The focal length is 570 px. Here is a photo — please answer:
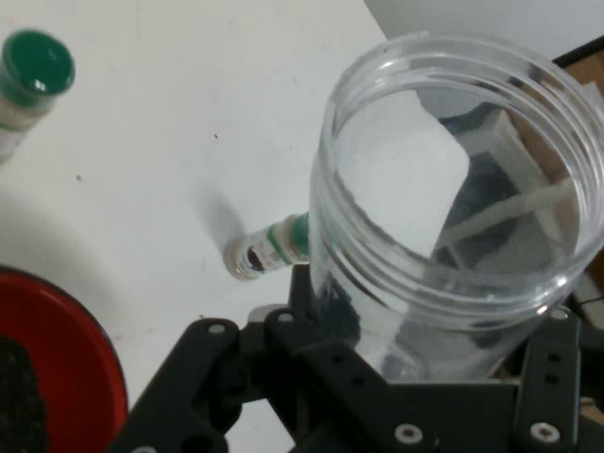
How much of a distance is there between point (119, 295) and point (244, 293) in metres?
0.112

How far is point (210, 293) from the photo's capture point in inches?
18.01

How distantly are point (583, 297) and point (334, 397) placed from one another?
134.8cm

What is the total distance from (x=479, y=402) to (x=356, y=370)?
0.081 feet

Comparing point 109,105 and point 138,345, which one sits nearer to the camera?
point 138,345

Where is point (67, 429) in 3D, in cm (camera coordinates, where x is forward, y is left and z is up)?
(33.2, 13.5, -11.8)

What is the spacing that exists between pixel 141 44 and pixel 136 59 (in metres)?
0.017

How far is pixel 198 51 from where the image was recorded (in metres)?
0.524

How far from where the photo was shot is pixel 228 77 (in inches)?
21.32

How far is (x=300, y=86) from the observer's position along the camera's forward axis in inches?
24.17

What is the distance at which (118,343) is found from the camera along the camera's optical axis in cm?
39.4

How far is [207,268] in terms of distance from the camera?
1.514ft

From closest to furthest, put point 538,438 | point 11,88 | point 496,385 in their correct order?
point 538,438, point 496,385, point 11,88

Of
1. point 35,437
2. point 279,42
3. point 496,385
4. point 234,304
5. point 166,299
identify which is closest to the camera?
point 496,385

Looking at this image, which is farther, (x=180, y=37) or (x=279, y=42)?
(x=279, y=42)

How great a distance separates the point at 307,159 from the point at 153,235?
20.5 cm

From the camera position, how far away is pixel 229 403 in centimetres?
13.8

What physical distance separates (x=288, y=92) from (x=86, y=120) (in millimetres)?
232

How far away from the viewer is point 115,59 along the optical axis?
458 millimetres

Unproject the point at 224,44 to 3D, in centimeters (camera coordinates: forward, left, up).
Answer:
(55.0, 7.5, 17.4)

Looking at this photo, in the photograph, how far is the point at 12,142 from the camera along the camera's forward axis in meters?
0.344

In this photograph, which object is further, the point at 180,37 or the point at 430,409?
the point at 180,37

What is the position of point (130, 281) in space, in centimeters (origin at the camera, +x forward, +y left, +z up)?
(41.3, 12.4, -4.0)
